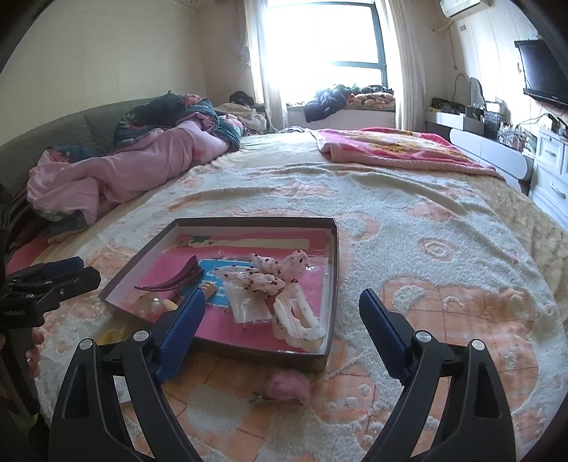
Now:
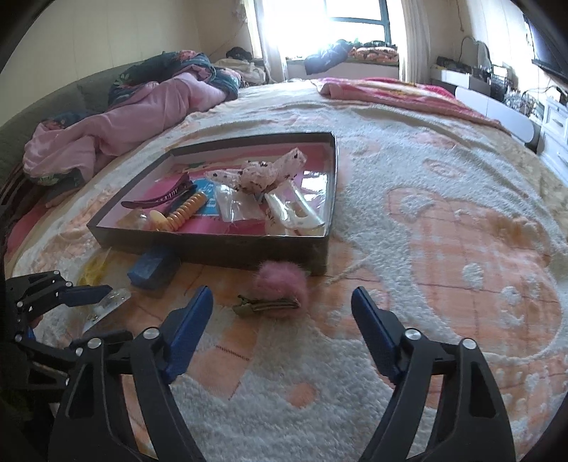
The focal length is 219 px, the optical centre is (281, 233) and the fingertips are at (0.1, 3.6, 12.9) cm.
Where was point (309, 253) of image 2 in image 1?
[312, 363]
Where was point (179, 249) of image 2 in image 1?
[195, 345]
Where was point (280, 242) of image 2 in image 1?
[289, 358]
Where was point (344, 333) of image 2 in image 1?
[337, 419]
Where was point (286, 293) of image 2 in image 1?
[294, 398]
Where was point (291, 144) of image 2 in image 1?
[293, 228]
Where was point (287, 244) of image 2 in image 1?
[294, 359]
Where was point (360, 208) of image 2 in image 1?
[357, 304]
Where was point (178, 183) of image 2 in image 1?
[187, 267]
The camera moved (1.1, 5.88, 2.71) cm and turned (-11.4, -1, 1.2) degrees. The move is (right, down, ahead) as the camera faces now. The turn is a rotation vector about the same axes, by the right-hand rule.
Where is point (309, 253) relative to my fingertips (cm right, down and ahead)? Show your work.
In image 1: (312, 363)
Lens distortion: too large to triangulate
Estimated depth ≈ 14.4 cm
Right of the camera = (x - centre x) × depth / focal length = (309 - 281) × 14.4 / 219 = 1.8 cm
Down from the camera = (y - centre y) × depth / focal length = (253 - 233) × 14.4 / 219 = 1.3 cm
Offset = (right, down, depth) - fingertips = (1.8, 1.3, 14.4) - (0.1, 3.6, 12.9) = (1.7, -2.3, 1.5) cm
Between the fingers? no
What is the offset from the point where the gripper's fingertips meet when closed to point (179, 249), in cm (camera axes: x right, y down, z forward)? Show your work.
In image 1: (195, 345)
Lens distortion: too large to triangulate
Estimated depth ≈ 17.1 cm
Right of the camera ≈ -8.7 cm
Down from the camera ≈ 1.3 cm
Offset = (right, down, depth) - fingertips = (-8.7, 1.3, 17.1) - (0.1, 3.6, 12.9) = (-8.8, -2.3, 4.2) cm
Between the fingers? no
